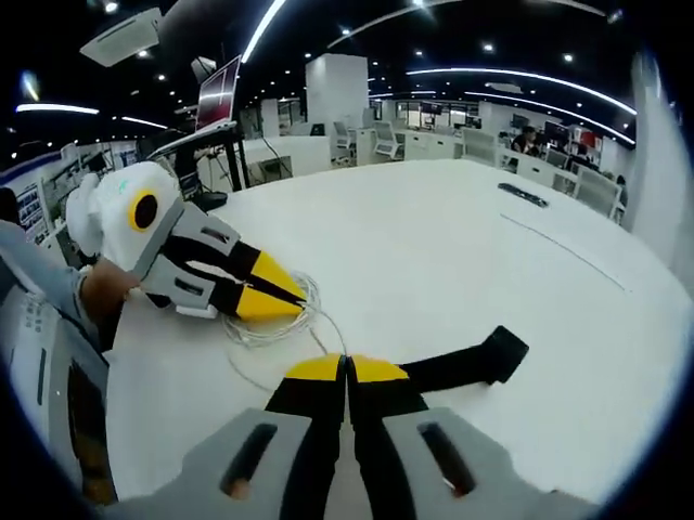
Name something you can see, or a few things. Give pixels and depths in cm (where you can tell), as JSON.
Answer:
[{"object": "Velcro strap", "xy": [467, 366]}, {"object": "earphones", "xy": [277, 322], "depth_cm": 17.2}, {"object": "desktop", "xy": [433, 250], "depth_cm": 25.2}]

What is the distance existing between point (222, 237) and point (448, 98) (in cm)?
699.7

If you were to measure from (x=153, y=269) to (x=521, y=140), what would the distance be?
14.940 feet

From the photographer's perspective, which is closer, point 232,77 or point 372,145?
point 232,77

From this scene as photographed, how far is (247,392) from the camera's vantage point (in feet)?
0.394

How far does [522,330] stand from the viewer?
143mm

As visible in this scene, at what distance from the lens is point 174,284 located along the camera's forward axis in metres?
0.135

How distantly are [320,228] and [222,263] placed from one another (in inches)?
6.47

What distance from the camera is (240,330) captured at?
0.163 metres

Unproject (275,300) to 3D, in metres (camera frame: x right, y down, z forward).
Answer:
(-0.051, 0.031, 0.160)

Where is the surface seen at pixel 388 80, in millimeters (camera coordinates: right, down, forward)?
(1139, -4733, 4695)

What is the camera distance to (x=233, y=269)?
165mm

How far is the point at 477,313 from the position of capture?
0.168 m

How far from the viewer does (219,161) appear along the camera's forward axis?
1.513 m

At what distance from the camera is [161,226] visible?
0.128m

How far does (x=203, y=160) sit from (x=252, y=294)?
189.0cm

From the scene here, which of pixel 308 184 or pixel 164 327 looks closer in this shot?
pixel 164 327

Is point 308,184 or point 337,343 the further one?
point 308,184
